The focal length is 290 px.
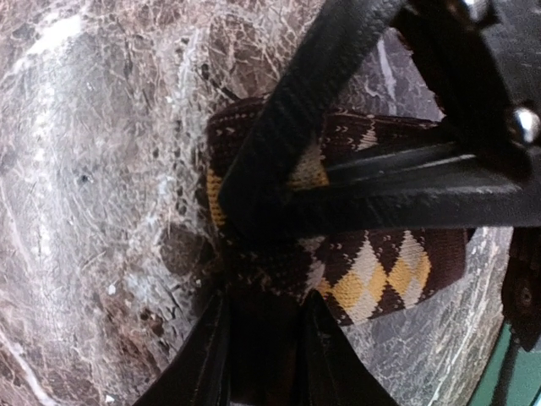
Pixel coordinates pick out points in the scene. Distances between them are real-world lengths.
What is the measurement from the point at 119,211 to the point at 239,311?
1.74 inches

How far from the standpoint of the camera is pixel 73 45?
0.064 m

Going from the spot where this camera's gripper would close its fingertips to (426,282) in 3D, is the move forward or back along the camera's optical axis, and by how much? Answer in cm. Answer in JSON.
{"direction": "forward", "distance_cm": 3.2}

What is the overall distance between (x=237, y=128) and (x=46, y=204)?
0.060 m

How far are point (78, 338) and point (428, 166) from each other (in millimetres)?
112

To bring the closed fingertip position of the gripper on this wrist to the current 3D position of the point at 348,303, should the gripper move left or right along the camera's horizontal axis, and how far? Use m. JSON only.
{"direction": "right", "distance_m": 0.030}

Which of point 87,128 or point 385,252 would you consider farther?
point 385,252

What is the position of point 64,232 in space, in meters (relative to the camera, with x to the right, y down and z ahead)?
(-0.058, 0.008, 0.071)

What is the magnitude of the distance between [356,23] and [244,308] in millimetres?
67

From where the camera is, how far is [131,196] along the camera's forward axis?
0.078 meters

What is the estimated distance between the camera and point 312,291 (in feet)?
0.249

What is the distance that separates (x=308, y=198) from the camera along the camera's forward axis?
0.197 feet

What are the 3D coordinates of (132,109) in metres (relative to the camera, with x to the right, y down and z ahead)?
(-0.037, -0.027, 0.075)

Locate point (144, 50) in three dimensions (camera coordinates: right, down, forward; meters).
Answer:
(-0.035, -0.046, 0.073)

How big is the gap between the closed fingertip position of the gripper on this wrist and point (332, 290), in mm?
25

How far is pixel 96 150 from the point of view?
0.072 meters

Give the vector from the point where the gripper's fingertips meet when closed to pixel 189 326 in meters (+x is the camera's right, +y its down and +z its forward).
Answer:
(-0.026, 0.012, 0.010)

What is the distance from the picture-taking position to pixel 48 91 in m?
0.064

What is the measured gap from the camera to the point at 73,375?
7.5 cm

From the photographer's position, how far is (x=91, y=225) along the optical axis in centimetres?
7.4

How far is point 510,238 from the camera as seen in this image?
0.640 ft

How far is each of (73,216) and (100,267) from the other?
17 mm

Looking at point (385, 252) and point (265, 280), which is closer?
point (265, 280)

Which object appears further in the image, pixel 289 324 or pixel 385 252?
pixel 385 252

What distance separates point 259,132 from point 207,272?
5.4 cm
